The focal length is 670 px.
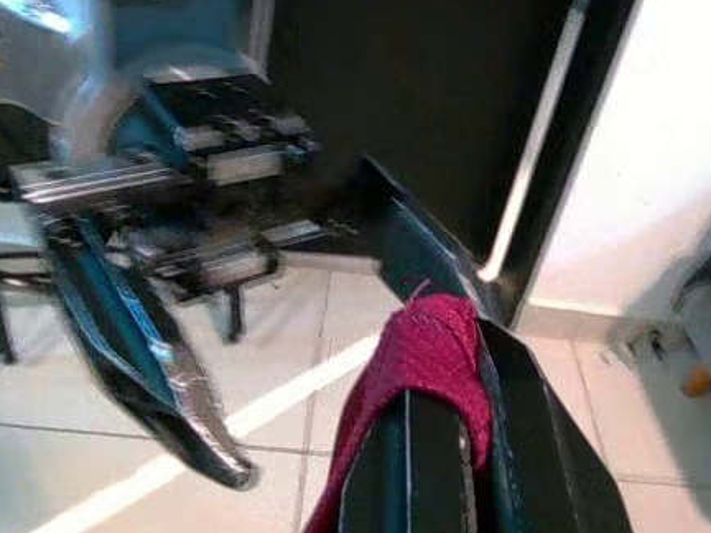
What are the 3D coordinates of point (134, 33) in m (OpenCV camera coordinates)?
(-0.057, -0.060, 0.176)

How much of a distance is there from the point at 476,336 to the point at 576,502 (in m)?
0.027

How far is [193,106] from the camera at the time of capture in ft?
0.564

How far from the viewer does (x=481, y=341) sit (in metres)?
0.090

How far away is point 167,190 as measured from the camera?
0.160 metres

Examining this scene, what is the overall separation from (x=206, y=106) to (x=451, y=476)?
13.0 centimetres

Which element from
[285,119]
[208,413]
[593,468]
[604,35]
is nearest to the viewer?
[593,468]

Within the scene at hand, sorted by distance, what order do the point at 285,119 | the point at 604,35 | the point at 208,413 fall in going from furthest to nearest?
the point at 604,35 → the point at 285,119 → the point at 208,413

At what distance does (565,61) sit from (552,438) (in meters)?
1.158

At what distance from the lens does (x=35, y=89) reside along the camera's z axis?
237mm

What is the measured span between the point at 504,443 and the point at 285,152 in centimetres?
11.3

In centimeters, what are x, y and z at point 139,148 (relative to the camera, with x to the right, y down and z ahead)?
(-5.4, -2.9, 17.0)

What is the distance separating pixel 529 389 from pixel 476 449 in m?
0.011

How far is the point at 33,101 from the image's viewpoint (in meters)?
0.244

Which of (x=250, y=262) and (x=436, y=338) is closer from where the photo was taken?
(x=436, y=338)

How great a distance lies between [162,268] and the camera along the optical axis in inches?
6.46

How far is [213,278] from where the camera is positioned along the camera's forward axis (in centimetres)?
17.3

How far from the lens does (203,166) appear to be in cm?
15.9

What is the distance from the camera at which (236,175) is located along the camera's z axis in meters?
0.162

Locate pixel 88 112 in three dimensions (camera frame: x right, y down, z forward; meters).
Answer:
(-0.073, -0.042, 0.188)

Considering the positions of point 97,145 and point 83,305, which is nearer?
point 83,305

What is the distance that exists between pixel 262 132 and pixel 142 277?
52 mm
